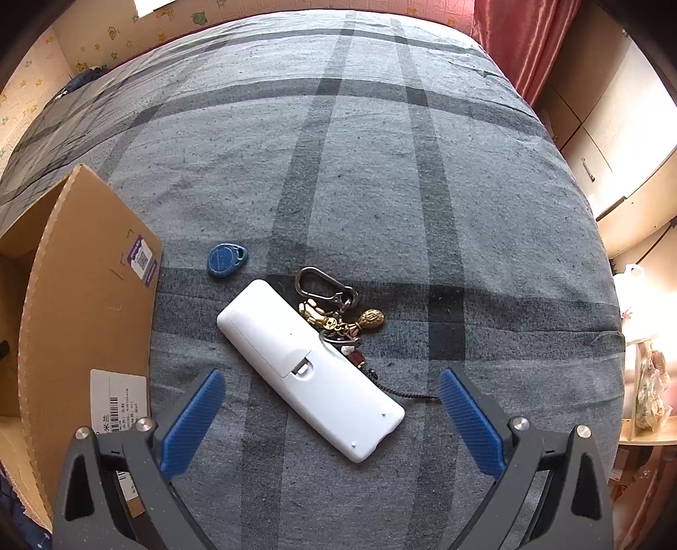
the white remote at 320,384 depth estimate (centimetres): 14.8
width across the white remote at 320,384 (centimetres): 4.4
